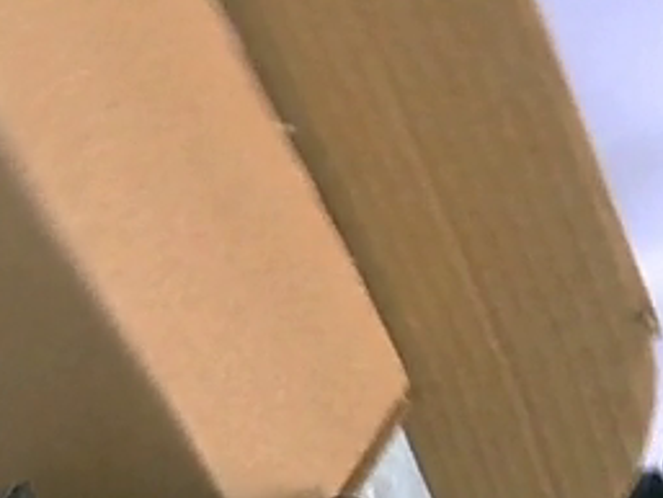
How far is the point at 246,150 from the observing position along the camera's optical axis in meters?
0.159

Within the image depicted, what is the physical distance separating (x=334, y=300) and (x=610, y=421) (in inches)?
1.99

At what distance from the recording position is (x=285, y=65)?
0.166 metres

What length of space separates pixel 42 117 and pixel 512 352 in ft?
0.287

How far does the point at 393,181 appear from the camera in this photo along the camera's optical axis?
0.169 meters

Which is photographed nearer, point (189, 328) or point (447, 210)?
point (189, 328)

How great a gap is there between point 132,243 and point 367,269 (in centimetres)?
5.2

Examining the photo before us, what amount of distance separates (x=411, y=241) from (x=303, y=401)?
1.40 inches

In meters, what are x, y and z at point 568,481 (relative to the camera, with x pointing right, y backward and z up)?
(0.041, -0.178, -0.041)

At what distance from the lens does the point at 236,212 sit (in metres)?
0.153

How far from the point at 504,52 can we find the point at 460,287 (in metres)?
0.037

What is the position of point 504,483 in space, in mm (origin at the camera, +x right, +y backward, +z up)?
(31, -182, -42)

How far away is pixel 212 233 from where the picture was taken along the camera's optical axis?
147 millimetres

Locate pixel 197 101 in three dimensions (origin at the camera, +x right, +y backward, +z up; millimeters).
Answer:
(-20, -153, 21)

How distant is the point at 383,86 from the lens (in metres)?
0.165

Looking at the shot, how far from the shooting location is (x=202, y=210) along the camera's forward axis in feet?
0.483

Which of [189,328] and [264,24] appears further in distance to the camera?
[264,24]

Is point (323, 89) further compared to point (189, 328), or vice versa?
point (323, 89)

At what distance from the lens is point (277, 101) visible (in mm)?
168

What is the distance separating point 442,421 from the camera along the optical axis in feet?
0.591
